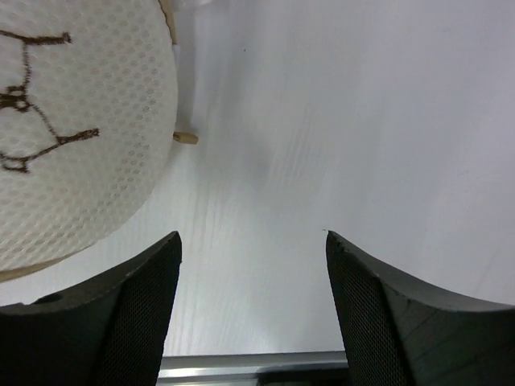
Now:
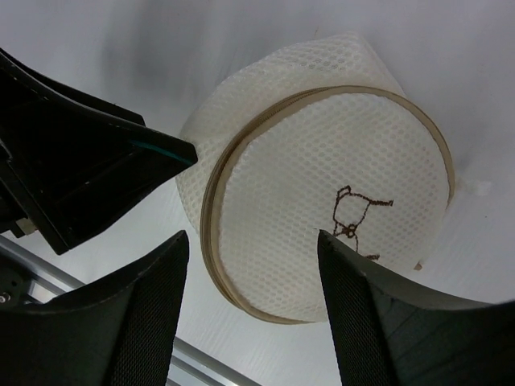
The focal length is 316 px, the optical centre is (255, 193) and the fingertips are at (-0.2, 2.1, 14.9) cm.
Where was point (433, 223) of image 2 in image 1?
[161, 62]
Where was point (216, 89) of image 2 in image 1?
out of view
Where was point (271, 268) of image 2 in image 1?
out of view
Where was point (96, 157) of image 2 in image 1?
out of view
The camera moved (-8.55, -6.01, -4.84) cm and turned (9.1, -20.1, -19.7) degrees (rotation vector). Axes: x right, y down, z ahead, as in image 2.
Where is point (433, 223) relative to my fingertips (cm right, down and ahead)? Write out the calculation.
In image 1: (161, 62)
Lens distortion: small
Corrected for the turn = (161, 62) rotated by (-9.1, 20.1, 19.7) degrees = (312, 115)
Shift in x = 312 − 433 = -121 px
Pixels from centre = 312 − 255 = 57 px
Depth = (focal length × move right − pixels from centre × move ahead) ÷ shift = (316 × (-8.55) − 57 × (-4.84)) ÷ (-121) = (-2701.8 − (-275.88)) ÷ (-121) = -2425.92 ÷ (-121) = 20.0 cm
Right of the camera = (x − centre x) × depth ÷ focal length = (433 − 255) × 20.0 ÷ 316 = 11.3 cm
Down from the camera = (y − centre y) × depth ÷ focal length = (223 − 193) × 20.0 ÷ 316 = 1.9 cm
From the fingertips = (right, down, depth) − fingertips = (11.3, 1.9, 20.0) − (-0.2, 2.1, 14.9) = (11.5, -0.2, 5.1) cm
If I closed now, would that point be between the fingertips? no
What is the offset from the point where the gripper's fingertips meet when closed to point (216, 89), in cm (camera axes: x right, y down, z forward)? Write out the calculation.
In image 1: out of view, so can't triangulate
Depth ≈ 19.0 cm
Right of the camera = (x − centre x) × depth ÷ focal length = (216 − 255) × 19.0 ÷ 316 = -2.3 cm
Down from the camera = (y − centre y) × depth ÷ focal length = (89 − 193) × 19.0 ÷ 316 = -6.3 cm
From the fingertips = (right, down, depth) − fingertips = (-2.3, -6.3, 19.0) − (-0.2, 2.1, 14.9) = (-2.1, -8.4, 4.1) cm
If I closed now, would that point be between the fingertips? no
